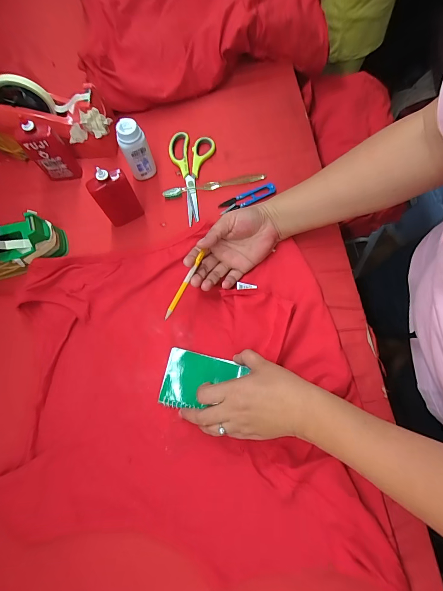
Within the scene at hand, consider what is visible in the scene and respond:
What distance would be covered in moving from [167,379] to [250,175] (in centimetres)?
37.4

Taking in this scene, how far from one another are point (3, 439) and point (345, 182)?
0.584m

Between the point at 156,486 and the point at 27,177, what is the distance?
22.10 inches

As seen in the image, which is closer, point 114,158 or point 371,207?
point 371,207

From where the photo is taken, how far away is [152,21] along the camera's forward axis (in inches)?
22.57

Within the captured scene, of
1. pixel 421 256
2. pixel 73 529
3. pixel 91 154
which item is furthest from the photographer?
pixel 91 154

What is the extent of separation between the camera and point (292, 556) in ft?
1.213

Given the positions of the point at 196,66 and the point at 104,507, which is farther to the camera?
the point at 196,66

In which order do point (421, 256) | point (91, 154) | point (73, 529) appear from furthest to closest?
1. point (91, 154)
2. point (421, 256)
3. point (73, 529)

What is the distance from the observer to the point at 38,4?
26.02 inches

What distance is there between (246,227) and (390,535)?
1.466ft

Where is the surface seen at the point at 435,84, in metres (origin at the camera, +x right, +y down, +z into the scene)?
(0.974, -0.960, 1.354)

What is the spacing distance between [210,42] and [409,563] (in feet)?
2.734

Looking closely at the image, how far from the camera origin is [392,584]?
33.4 cm

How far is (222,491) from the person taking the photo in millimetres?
394

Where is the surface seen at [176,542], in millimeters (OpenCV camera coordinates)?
(-58, 326, 387)

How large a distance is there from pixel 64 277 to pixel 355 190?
0.451 meters

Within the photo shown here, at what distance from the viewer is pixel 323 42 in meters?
0.613

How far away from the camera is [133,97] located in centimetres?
54.8

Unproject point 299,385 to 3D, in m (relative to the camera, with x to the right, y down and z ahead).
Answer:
(0.091, 0.105, 0.344)

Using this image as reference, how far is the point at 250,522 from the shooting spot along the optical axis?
38.3 cm

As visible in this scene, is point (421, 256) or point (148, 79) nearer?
point (421, 256)

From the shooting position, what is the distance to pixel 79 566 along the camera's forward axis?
1.248ft
